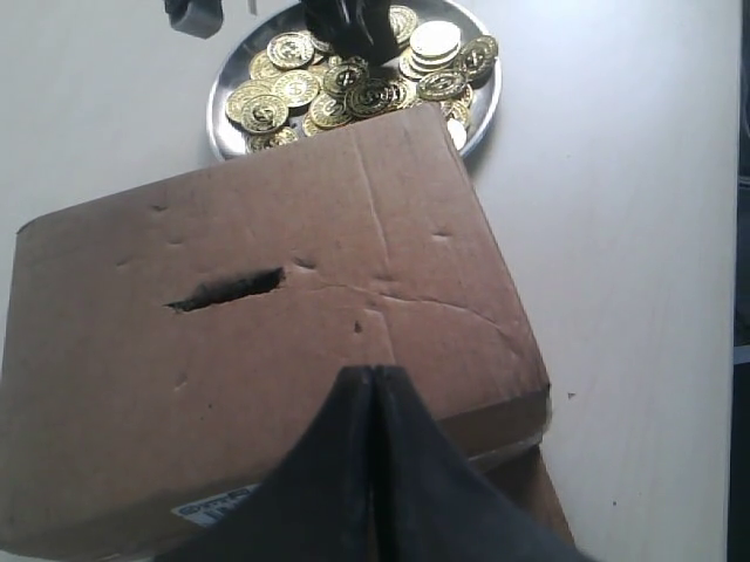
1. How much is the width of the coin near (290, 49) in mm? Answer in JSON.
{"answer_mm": 34}
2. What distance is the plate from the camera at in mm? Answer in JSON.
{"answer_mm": 404}
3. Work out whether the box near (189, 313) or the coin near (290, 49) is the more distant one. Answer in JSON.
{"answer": "coin"}
